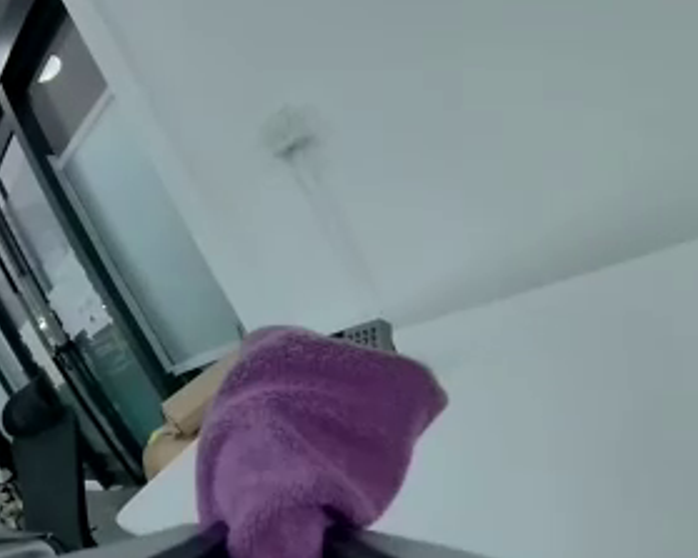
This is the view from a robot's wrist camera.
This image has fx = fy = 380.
[request] Which lies at the greater depth: the surface at <514, 248> or the purple terry cloth located at <301, 439>?
[reply] surface at <514, 248>
[request] When you look at this photo, can you tell me which of the two, the surface at <178, 263> or the surface at <18, 266>, is positioned farther away from the camera that took it?
[reply] surface at <18, 266>
[request] depth of the surface at <293, 26>
[centimeters] Digits only.
[reply] 76.8
[request] Report the depth difference of the surface at <98, 336> with respect to the surface at <323, 126>. [centimeters] Digits only.
[reply] 100.4
